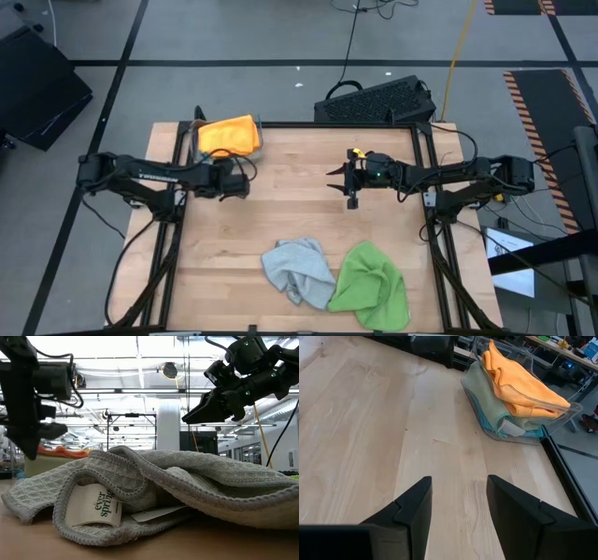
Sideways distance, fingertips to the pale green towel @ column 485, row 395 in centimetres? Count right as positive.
8.4
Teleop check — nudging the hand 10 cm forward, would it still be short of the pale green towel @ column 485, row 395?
Yes
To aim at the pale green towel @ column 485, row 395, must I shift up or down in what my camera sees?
up
